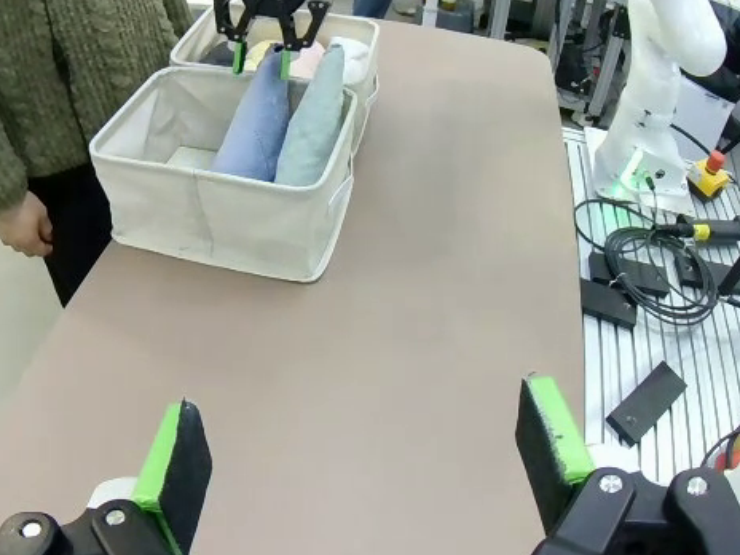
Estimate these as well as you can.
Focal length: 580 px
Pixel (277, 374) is 0 centimeters above the tabletop.
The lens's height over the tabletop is 52 centimeters.
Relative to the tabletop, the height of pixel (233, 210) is 10 centimeters.
